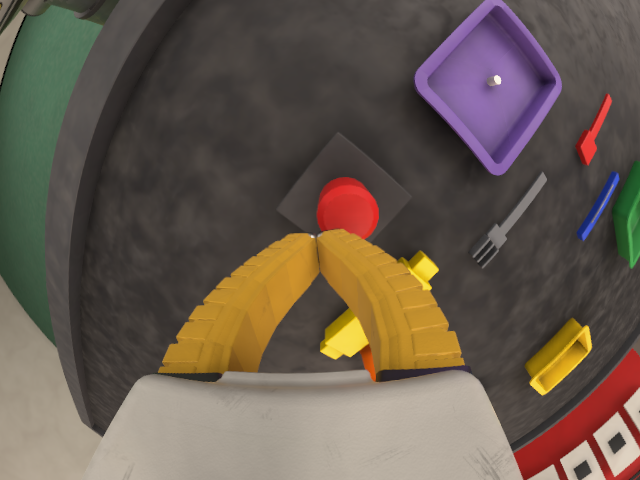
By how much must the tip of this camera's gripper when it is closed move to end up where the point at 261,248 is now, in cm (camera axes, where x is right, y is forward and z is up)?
(-6.5, 11.1, -0.2)

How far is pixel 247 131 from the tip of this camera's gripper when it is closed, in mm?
150

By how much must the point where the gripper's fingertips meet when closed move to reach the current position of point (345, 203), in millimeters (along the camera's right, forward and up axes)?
(19, 7, 33)

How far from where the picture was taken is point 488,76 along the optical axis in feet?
0.62

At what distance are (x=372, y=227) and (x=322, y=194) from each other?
4.7cm

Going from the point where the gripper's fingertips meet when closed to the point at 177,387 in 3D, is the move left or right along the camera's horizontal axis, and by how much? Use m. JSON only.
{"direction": "left", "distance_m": 0.031}

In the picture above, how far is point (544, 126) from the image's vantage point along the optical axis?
206 mm

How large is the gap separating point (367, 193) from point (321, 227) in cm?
4.2

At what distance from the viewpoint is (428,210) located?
25.6cm

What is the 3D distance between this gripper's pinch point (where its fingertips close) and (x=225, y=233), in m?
0.15

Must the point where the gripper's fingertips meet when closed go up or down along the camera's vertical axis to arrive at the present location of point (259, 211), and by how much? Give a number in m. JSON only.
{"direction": "up", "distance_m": 0.038}

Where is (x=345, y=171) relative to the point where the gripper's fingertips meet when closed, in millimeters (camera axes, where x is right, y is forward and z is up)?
(23, 42, 66)

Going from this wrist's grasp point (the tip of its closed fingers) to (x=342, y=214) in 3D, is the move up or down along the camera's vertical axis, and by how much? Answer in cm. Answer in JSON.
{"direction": "up", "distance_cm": 2.6}

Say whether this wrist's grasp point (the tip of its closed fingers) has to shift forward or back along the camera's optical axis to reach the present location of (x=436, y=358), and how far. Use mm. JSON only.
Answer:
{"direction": "back", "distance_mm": 110}

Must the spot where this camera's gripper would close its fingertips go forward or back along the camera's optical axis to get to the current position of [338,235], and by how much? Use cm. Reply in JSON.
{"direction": "back", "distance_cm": 2.0}

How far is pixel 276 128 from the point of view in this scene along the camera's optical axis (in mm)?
230

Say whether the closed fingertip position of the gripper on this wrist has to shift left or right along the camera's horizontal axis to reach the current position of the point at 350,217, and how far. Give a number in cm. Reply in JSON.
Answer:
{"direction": "right", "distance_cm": 2.3}

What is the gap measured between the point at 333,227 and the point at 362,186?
1.59 inches

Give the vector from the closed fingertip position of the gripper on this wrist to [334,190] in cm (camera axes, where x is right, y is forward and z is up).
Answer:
(1.1, 0.8, 4.2)

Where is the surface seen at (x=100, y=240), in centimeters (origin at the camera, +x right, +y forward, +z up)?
(-33.6, 28.4, -0.1)
